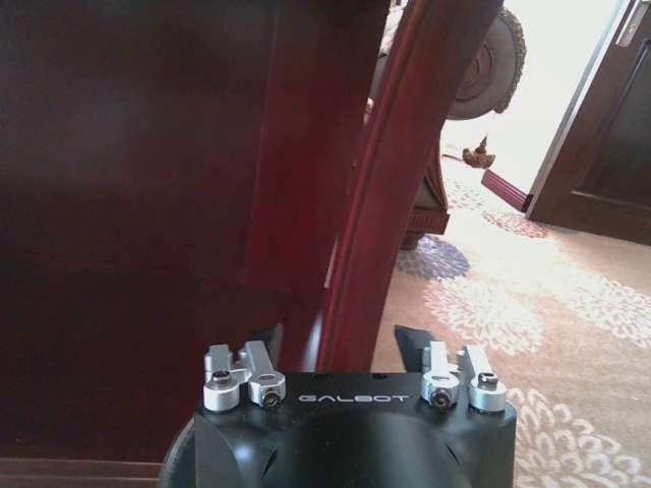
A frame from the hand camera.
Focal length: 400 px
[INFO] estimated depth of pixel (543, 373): 0.91 m
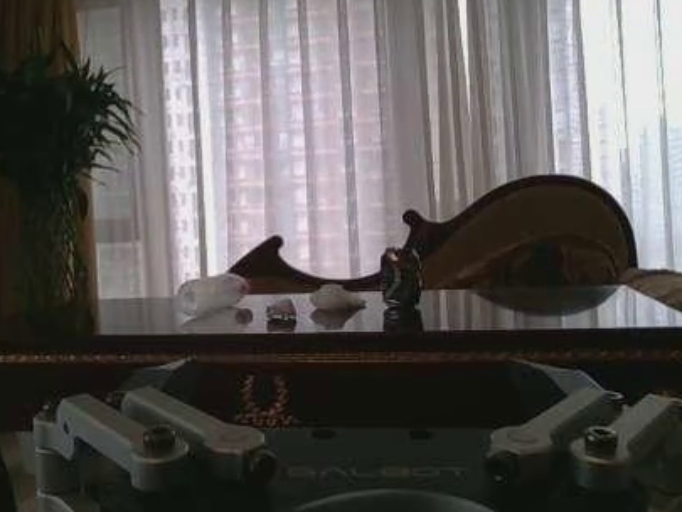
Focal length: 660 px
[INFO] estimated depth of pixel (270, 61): 3.19 m
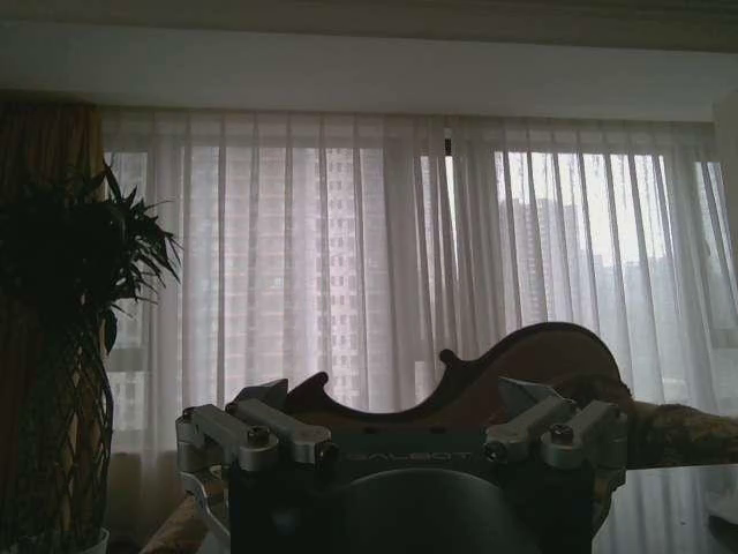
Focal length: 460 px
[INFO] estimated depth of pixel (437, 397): 1.96 m
